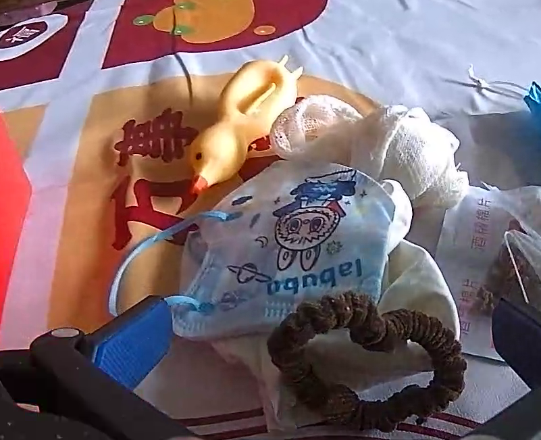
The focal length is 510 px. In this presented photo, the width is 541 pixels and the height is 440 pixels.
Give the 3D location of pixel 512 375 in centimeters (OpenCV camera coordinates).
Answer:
(9.8, 6.7, 18.6)

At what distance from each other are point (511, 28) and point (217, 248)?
1.208ft

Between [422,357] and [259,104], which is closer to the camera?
[422,357]

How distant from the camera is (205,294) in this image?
210 millimetres

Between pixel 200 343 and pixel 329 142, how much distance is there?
0.119 metres

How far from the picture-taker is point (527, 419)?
0.206ft

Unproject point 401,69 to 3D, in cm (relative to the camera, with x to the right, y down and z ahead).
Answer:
(9.9, -11.4, 36.5)

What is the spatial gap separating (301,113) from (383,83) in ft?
0.393

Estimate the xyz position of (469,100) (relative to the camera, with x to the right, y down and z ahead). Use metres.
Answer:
(0.140, -0.084, 0.332)

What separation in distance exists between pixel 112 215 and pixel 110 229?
10mm

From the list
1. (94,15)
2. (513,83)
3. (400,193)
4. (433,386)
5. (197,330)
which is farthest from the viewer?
(94,15)

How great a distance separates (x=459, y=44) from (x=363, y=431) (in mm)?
337

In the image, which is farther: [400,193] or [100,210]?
[100,210]

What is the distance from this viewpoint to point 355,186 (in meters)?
0.224

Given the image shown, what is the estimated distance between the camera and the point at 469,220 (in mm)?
238

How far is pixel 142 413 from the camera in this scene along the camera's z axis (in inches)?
2.82

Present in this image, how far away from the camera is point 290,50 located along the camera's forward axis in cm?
39.3

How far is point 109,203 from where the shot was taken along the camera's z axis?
10.98 inches

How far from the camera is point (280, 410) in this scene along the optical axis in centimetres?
17.8

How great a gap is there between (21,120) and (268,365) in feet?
0.933

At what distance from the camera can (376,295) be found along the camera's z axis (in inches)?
6.98

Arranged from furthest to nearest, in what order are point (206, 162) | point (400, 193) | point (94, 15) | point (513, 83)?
point (94, 15)
point (513, 83)
point (206, 162)
point (400, 193)

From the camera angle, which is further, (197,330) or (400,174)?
(400,174)
